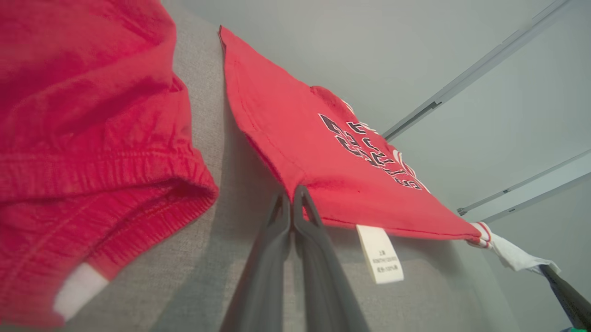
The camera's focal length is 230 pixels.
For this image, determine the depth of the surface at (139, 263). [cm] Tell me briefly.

The camera is 10.3 cm from the surface at (139, 263).

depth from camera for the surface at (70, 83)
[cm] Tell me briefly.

About 8.6 cm.

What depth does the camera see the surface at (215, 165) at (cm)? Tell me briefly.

It's 15.8 cm away.

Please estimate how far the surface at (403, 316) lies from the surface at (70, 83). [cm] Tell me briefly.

About 28.3 cm, straight-line.

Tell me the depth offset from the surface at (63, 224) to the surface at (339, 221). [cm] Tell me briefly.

About 7.4 cm further away.

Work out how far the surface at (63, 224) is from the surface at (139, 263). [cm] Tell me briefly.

Close to 3.5 cm.

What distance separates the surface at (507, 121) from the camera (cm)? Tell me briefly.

Roughly 87.1 cm from the viewpoint.

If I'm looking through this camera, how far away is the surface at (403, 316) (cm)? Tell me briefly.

The depth is 20.8 cm.

